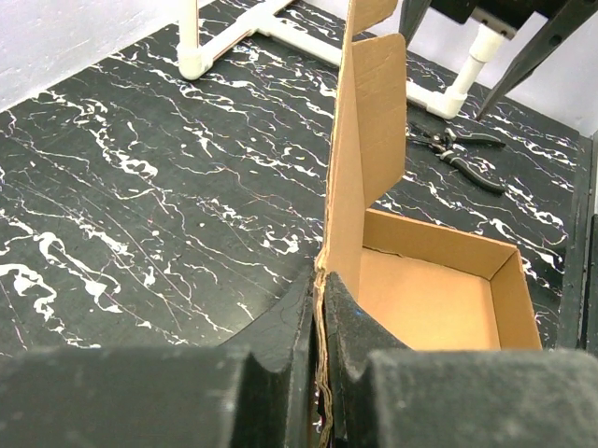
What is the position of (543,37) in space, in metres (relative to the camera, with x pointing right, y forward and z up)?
(0.190, 0.299, 0.145)

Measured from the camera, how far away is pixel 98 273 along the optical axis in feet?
1.323

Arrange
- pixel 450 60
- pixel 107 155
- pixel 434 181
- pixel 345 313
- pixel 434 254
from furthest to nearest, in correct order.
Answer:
pixel 450 60 → pixel 434 181 → pixel 107 155 → pixel 434 254 → pixel 345 313

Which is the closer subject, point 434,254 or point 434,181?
point 434,254

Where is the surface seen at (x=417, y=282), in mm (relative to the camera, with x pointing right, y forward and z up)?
(134, 447, -66)

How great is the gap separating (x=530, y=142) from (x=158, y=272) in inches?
24.48

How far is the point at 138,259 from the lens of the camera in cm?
41.9

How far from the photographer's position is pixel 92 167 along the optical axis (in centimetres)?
47.9

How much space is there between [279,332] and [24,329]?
0.368 metres

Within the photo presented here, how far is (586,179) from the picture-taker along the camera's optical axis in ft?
2.087

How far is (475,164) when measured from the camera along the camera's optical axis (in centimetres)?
60.1

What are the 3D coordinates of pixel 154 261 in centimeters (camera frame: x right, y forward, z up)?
(-14.6, 42.0, -3.9)

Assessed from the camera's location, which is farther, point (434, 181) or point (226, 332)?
point (434, 181)

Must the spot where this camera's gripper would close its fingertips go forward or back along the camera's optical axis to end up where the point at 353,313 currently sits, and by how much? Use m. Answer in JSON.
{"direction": "back", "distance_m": 0.052}

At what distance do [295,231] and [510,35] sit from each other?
29.1 centimetres

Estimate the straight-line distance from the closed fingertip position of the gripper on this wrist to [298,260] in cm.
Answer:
30.0

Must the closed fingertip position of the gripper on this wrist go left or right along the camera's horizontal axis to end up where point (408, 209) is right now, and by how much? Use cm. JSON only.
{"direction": "right", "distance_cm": 13.7}

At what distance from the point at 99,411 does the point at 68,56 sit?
0.645m

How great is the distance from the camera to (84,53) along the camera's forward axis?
0.574m

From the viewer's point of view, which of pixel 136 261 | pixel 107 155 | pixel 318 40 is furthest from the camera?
pixel 318 40

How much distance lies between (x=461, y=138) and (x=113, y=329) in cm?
54.2

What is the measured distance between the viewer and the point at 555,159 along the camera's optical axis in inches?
25.52

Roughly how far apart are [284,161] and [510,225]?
1.055ft

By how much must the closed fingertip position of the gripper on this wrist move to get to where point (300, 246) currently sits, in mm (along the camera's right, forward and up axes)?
(-5, 311, -7)

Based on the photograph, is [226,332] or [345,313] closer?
[345,313]

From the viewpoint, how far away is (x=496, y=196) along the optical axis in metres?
0.567

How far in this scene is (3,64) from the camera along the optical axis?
48.9 cm
